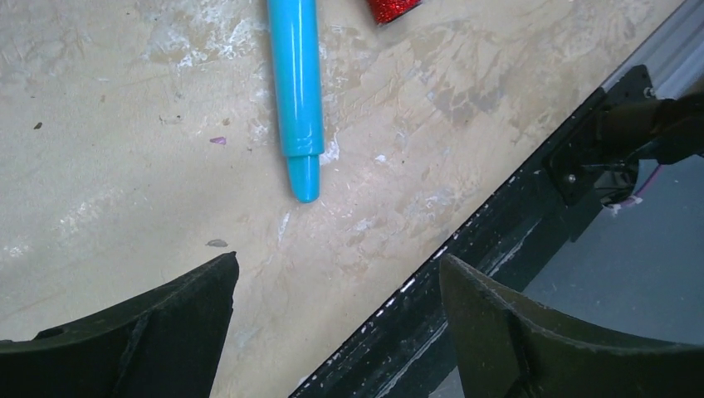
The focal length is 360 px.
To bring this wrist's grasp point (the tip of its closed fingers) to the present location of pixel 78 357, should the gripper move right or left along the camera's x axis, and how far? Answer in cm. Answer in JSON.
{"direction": "left", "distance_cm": 4.0}

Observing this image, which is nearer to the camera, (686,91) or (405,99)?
(405,99)

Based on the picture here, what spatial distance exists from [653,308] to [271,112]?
0.587m

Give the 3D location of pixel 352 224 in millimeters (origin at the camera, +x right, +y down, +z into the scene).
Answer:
(-4, 19, 307)

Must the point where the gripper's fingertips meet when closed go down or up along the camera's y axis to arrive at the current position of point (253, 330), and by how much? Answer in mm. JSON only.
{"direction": "down", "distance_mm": 78}

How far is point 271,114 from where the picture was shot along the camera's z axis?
0.883ft

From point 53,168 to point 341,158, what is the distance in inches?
7.57

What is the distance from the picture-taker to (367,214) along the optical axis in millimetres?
312

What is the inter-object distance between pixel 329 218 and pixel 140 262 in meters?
0.140

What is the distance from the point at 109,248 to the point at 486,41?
36.3 cm

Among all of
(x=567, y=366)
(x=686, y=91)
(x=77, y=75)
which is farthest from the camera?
(x=686, y=91)

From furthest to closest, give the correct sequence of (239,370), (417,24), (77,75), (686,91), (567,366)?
1. (686,91)
2. (417,24)
3. (239,370)
4. (77,75)
5. (567,366)

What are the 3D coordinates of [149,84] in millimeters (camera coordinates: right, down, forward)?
(-138, -78, 235)

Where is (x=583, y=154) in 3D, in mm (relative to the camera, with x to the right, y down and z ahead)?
(255, -54, 400)

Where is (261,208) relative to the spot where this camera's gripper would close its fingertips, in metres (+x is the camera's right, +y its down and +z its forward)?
(-0.066, -0.019, 0.126)

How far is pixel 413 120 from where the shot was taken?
1.051ft

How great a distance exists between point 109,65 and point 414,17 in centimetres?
23.6

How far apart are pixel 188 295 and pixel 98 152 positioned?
182mm

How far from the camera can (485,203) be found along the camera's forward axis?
1.198ft

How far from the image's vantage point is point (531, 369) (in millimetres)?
72

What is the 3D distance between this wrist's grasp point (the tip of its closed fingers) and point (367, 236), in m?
0.167

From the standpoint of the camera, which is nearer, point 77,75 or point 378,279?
point 77,75

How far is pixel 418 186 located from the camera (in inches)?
13.01

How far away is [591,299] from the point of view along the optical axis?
1.464 ft

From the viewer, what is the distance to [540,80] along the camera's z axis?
1.245 ft

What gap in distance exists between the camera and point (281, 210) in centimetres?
28.0

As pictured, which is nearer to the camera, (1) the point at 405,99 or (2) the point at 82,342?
(2) the point at 82,342
